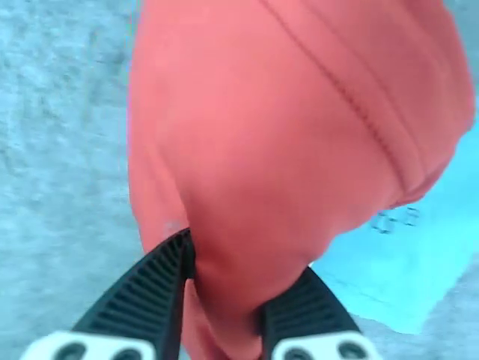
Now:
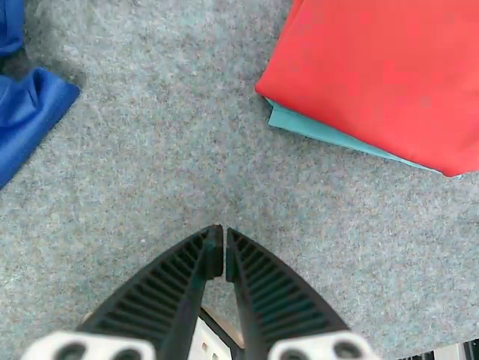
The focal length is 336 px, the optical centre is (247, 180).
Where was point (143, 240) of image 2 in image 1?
hidden
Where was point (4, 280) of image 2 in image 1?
out of view
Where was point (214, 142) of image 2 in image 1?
hidden
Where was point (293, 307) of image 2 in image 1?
on the gripper
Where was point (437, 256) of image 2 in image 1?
out of view
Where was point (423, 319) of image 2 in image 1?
out of view
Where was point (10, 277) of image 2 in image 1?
out of view
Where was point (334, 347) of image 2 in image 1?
on the gripper
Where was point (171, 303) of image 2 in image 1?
on the gripper
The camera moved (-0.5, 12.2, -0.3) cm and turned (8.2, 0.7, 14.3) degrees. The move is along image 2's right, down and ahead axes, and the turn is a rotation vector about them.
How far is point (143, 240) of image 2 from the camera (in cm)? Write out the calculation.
In image 1: hidden, so can't triangulate
Depth by eye ≈ 24.0 cm
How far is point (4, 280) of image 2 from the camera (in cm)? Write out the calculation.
In image 1: out of view, so can't triangulate
Depth by eye ≈ 23.0 cm
